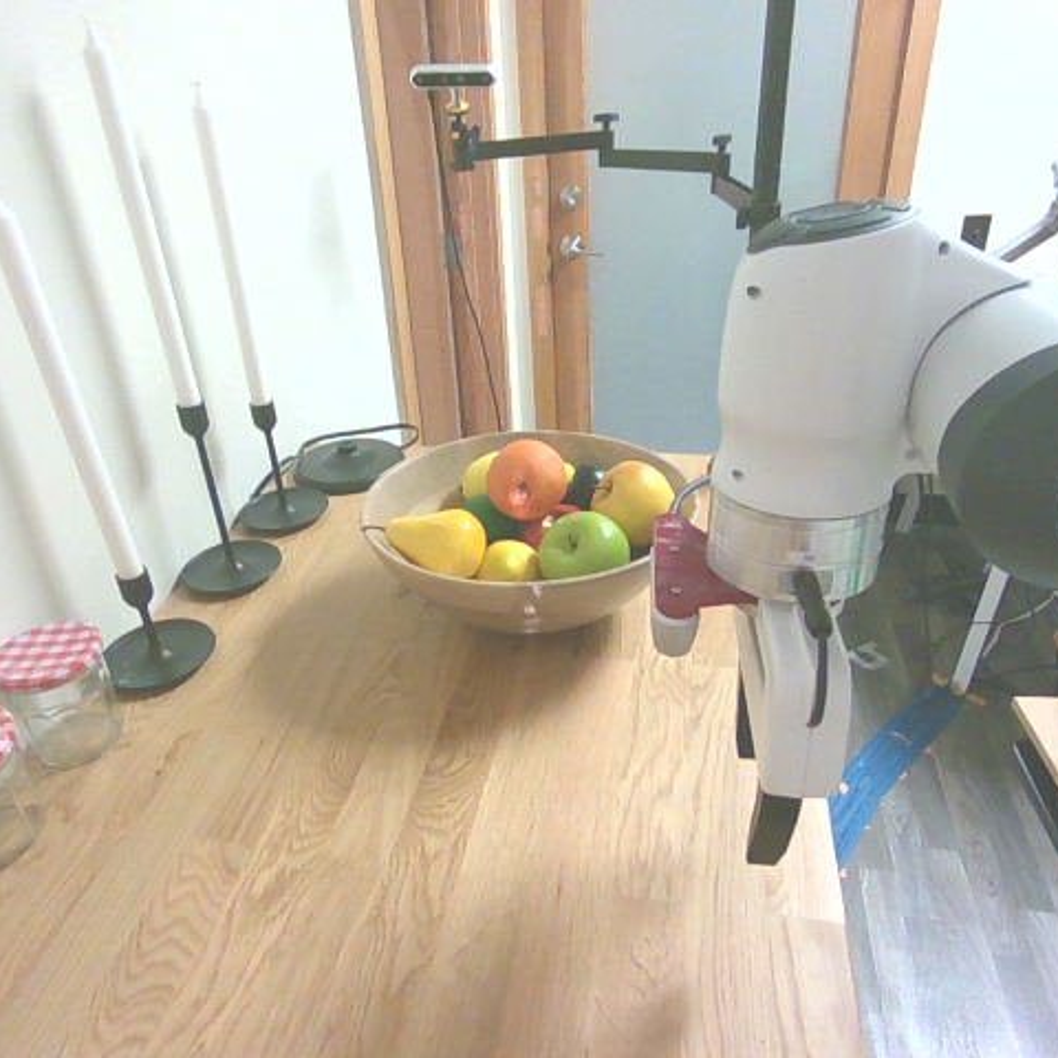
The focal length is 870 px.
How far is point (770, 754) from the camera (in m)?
0.40
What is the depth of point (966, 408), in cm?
34.1
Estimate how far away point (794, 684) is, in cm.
39.0
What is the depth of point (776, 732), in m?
0.40
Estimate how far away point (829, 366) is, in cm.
37.2
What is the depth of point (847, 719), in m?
0.39
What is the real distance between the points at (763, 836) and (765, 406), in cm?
24.9
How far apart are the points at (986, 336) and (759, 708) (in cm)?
19.7
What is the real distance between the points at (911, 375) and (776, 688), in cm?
15.3
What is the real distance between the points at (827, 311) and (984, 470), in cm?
9.1
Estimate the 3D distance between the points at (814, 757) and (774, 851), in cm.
12.6
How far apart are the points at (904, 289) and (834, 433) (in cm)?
6.5
